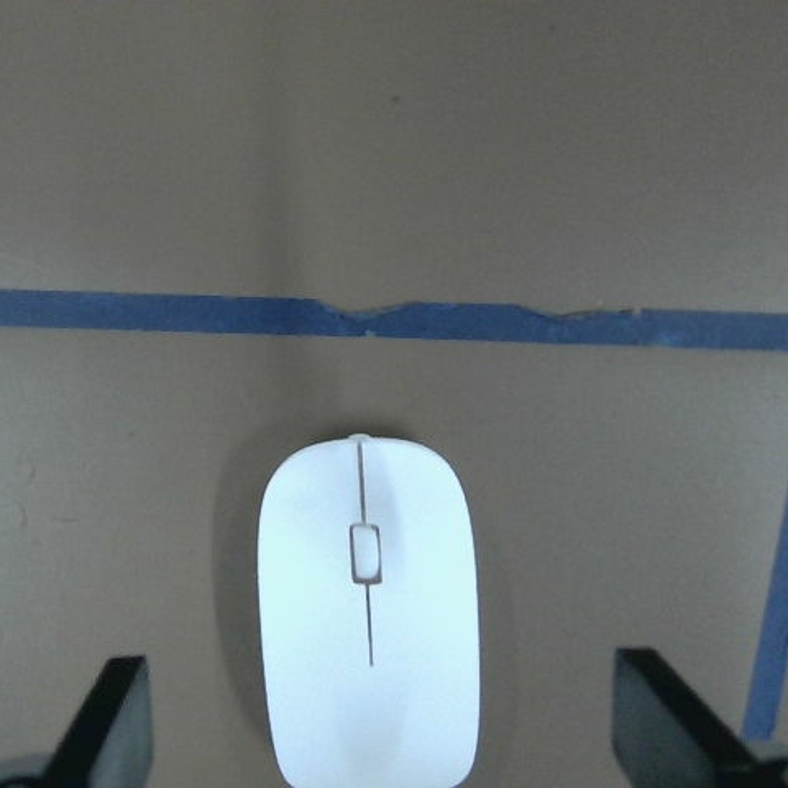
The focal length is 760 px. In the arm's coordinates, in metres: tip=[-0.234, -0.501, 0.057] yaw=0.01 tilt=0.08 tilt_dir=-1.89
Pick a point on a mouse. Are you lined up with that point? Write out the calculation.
Mouse: at (366, 608)
Going straight down, the gripper lands at: (369, 591)
Offset right in the picture ≈ -0.001 m
Offset up in the picture ≈ -0.004 m
Picture right, in the arm's axes = (cos(yaw), sin(yaw)) = (cos(0.01), sin(0.01)) = (1.000, 0.010)
Picture up, in the arm's axes = (-sin(yaw), cos(yaw)) = (-0.010, 1.000)
Move = offset right × picture right + offset up × picture up = -0.001 × (1.000, 0.010) + (-0.004) × (-0.010, 1.000) = (-0.001, -0.004) m
New position = tip + move = (-0.234, -0.501) + (-0.001, -0.004) = (-0.235, -0.505) m
Length of the move = √((-0.001)² + (-0.004)²) = 0.004 m
Lined up (within 0.02 m)? 0.004 < 0.02, so yes
